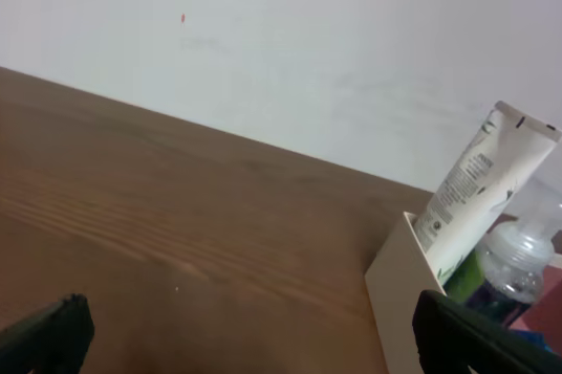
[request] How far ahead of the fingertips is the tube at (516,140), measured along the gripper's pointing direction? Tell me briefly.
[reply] The tube at (516,140) lies ahead of the gripper tips, along the gripper axis, by 16.6cm.
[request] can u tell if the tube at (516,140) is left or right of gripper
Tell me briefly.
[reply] To center on the tube at (516,140), the arm must translate right.
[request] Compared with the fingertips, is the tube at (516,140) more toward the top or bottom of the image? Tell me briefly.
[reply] The tube at (516,140) is closer to the top edge than the fingertips.
